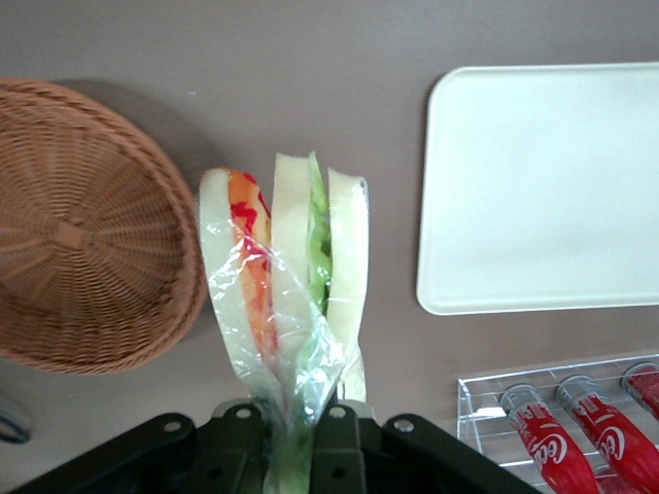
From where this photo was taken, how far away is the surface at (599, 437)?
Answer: Its depth is about 18.0 inches.
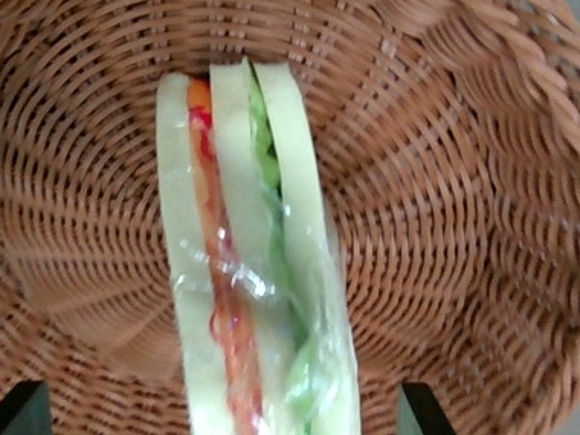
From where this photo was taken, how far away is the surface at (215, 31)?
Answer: Its depth is about 8.1 inches.
